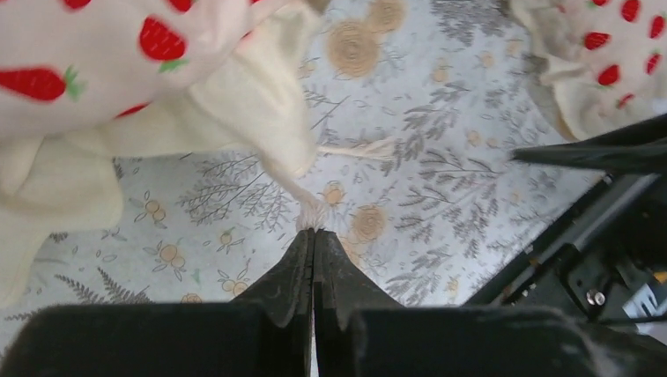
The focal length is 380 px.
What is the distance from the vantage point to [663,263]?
34.2 cm

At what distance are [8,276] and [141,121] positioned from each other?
0.10m

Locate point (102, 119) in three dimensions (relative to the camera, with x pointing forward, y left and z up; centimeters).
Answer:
(13.1, 8.1, 2.4)

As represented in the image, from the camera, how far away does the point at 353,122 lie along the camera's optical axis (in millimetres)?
308

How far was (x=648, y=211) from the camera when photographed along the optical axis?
365 mm

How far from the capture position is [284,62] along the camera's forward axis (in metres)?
0.18

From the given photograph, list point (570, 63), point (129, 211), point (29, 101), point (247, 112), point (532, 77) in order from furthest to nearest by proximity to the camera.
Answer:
point (532, 77) → point (570, 63) → point (129, 211) → point (247, 112) → point (29, 101)

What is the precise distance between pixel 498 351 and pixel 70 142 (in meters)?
0.19

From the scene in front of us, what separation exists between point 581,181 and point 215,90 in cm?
35.1

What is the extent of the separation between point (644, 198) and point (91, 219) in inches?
18.21

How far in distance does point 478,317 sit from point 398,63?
306 mm

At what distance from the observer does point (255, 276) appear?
11.65 inches

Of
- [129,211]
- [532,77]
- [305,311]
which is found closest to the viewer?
[305,311]

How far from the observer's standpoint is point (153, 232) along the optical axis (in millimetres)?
277

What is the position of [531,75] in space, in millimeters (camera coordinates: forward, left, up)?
(343, -178, 102)

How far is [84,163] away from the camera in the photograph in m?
0.17

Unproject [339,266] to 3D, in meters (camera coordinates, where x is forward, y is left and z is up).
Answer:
(0.101, -0.002, -0.021)

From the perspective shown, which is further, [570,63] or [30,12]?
[570,63]

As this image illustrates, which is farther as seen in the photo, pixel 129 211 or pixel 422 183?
pixel 422 183

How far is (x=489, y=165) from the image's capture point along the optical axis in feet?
1.11

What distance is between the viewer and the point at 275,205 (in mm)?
297

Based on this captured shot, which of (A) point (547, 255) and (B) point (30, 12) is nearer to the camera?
(B) point (30, 12)

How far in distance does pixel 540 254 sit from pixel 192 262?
31.3 centimetres
